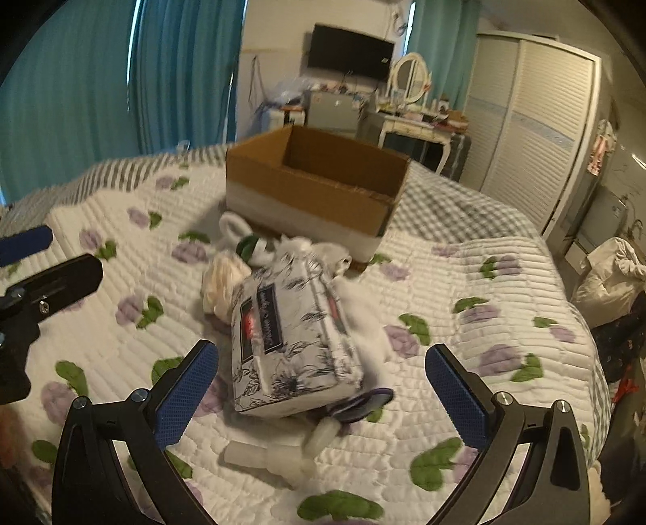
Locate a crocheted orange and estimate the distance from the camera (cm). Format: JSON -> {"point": null, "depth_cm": null}
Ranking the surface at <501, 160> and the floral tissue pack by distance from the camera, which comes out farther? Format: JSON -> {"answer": "surface at <501, 160>"}
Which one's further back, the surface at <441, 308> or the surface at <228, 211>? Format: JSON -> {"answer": "surface at <228, 211>"}
